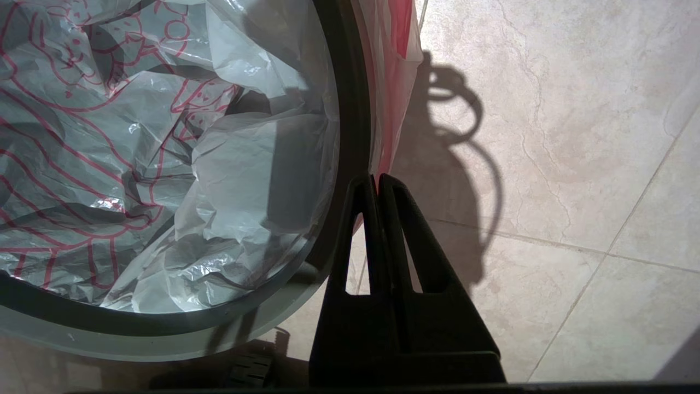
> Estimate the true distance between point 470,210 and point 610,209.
roughly 164 mm
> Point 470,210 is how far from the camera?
That's 437 mm.
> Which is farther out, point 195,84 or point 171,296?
Point 195,84, it's more distant.
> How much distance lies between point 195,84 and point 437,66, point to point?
237 mm
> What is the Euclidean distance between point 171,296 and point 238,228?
I get 52 mm.
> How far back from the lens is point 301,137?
Maybe 164 mm.
